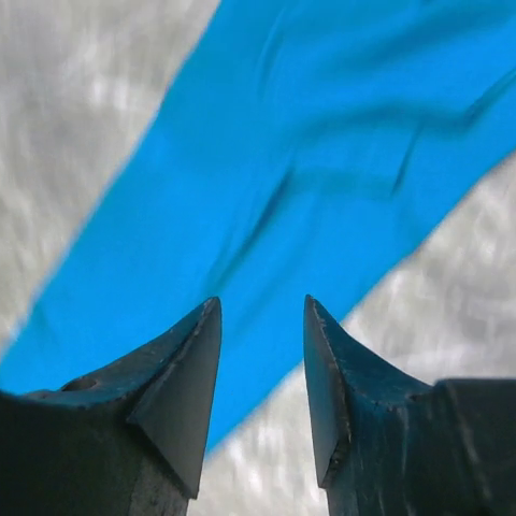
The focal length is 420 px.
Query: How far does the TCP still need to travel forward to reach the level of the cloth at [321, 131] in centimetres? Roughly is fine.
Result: 16 cm
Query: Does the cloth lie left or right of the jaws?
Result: right
